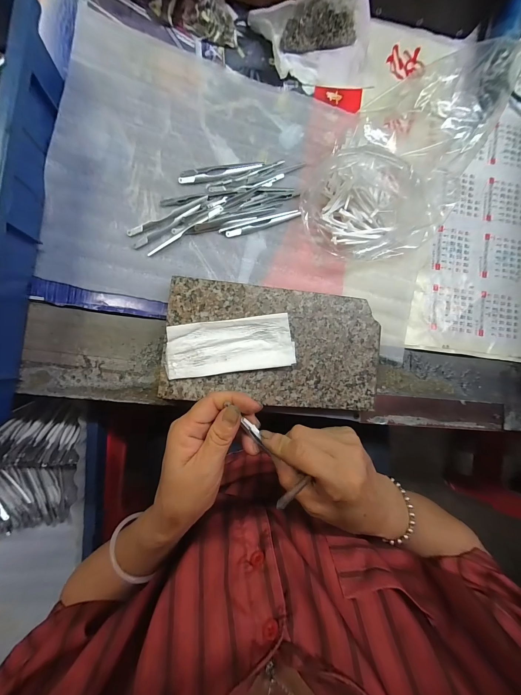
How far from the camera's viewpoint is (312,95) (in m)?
0.34

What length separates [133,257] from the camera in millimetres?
304

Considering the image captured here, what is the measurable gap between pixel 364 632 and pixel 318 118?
21.07 inches

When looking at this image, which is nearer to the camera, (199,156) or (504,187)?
(199,156)

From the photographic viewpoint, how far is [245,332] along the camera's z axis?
0.28m

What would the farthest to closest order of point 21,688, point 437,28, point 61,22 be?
point 437,28, point 61,22, point 21,688

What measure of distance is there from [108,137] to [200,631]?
19.66 inches

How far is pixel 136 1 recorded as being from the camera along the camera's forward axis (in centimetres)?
31.7

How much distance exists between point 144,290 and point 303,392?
0.719 feet

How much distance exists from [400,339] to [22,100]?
1.523 feet

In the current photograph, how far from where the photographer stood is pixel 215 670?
0.18 m

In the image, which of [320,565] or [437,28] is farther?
[437,28]

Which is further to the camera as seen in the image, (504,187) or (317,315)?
(504,187)

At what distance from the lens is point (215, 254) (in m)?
0.32

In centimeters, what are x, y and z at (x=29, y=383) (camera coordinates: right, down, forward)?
(-26.0, 4.0, 29.1)

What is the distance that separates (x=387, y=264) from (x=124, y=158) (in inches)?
13.89

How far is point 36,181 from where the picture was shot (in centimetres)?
27.9

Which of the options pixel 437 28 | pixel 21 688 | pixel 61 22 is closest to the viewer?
pixel 21 688

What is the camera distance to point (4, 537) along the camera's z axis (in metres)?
0.43

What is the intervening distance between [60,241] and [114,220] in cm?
6.5

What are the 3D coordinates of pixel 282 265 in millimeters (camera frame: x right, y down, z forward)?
(28, -103, 325)

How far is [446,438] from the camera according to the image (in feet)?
3.42

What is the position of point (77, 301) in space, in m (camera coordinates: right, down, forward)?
(-0.210, -0.052, 0.297)
